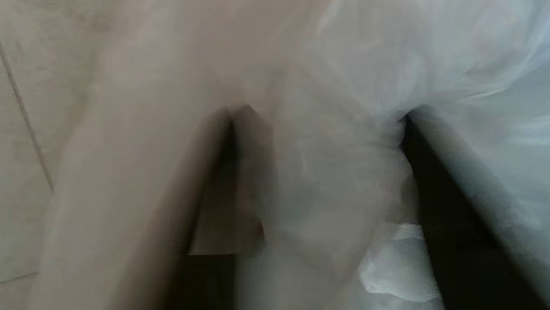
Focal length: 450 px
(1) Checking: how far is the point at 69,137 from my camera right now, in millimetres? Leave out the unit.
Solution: 360
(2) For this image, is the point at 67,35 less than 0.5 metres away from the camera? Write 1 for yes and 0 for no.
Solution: 1
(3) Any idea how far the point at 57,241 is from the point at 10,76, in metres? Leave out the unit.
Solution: 0.143
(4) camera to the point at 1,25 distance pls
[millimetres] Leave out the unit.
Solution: 319
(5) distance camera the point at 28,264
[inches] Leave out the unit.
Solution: 15.3
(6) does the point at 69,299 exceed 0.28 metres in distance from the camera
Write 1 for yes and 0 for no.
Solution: 1
